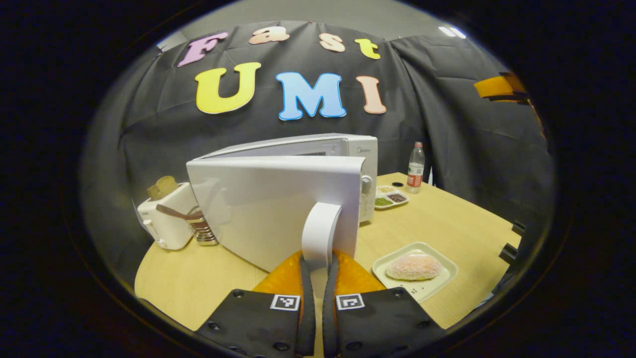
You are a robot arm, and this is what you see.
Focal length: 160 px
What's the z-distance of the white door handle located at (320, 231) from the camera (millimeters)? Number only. 109
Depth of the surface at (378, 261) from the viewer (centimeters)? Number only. 27.6
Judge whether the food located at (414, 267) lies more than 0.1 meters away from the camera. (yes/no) yes
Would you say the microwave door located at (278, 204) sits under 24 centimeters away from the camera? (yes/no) yes
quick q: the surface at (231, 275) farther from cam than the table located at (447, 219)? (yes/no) no
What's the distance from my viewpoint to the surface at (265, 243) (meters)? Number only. 0.197
